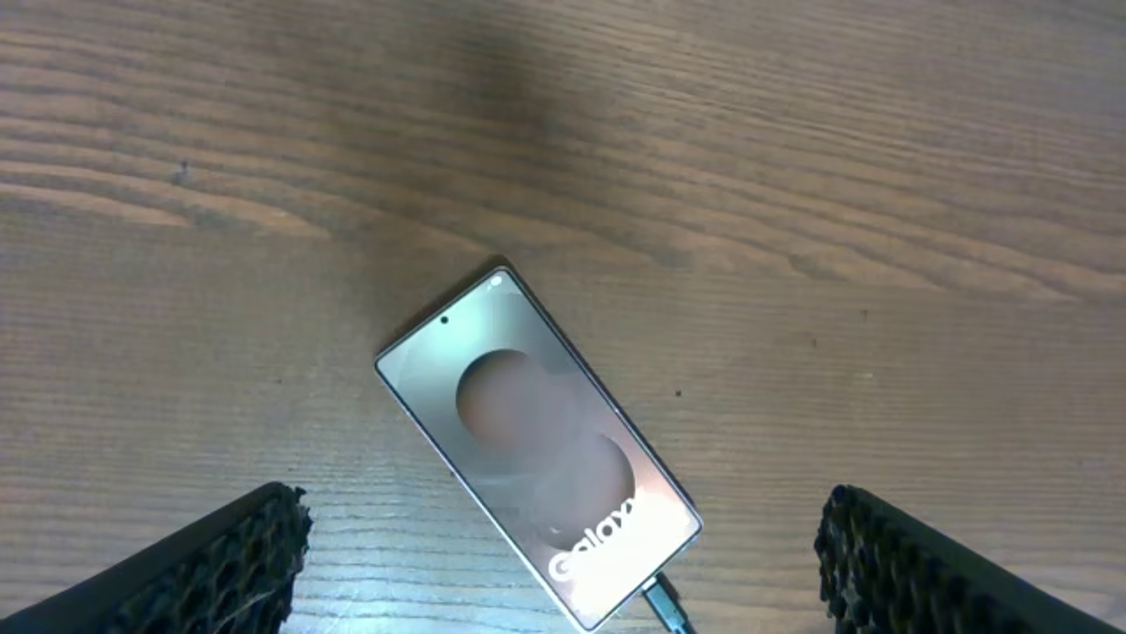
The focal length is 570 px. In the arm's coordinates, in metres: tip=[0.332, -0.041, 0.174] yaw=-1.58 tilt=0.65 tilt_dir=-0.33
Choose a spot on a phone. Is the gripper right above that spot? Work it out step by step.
Phone: pixel (537, 441)
Where the gripper would land: (476, 444)
Offset right in the image ≈ 0.029 m
Offset up in the image ≈ 0.001 m
Image right, in the arm's axes = (cos(yaw), sin(yaw)) = (cos(-1.58), sin(-1.58)) = (-0.009, -1.000)
Image up, in the arm's axes = (-sin(yaw), cos(yaw)) = (1.000, -0.009)
Move = offset right × image right + offset up × image up = 0.029 × (-0.009, -1.000) + 0.001 × (1.000, -0.009) = (0.001, -0.029) m
Goal = tip + move = (0.332, -0.041) + (0.001, -0.029) = (0.333, -0.070) m
Distance to move = √(0.001² + (-0.029)²) = 0.029 m
Lined up (within 0.02 m)? 0.029 ≥ 0.02, so no
